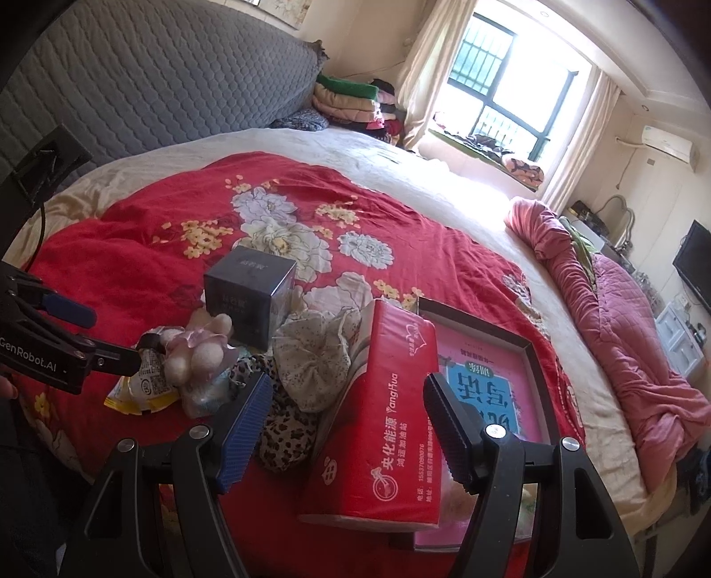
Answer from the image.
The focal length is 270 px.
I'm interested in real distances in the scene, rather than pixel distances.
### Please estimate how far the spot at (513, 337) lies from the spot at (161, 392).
roughly 460 mm

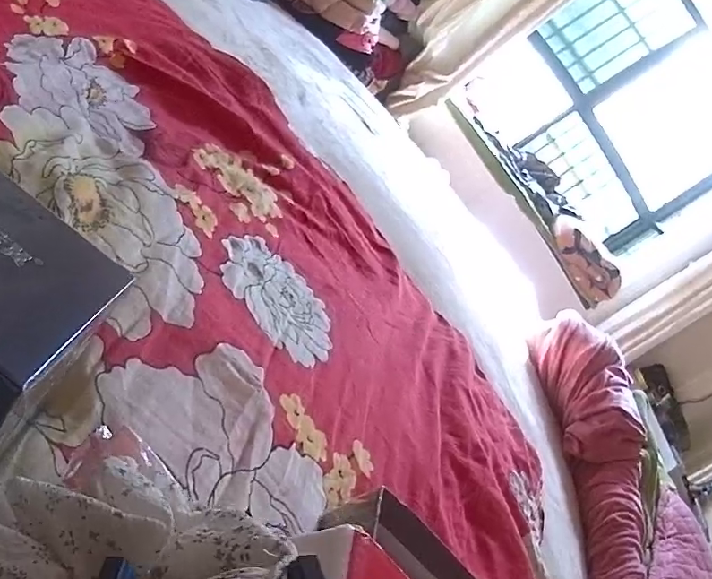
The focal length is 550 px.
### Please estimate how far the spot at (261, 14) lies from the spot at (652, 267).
roughly 2603 mm

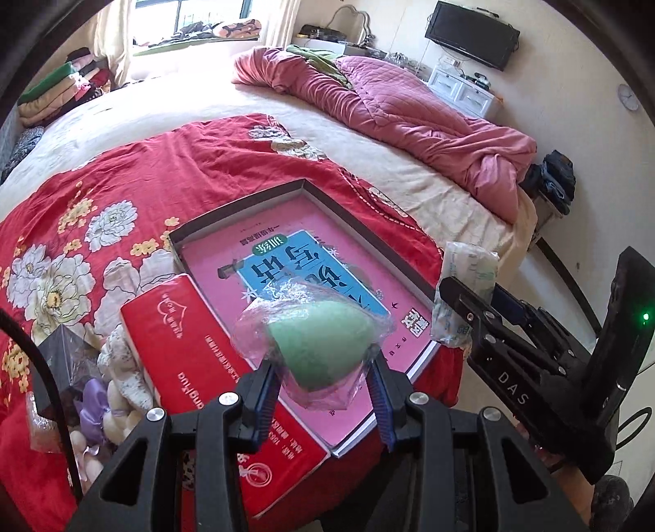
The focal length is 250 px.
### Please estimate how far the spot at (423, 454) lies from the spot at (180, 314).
roughly 173 mm

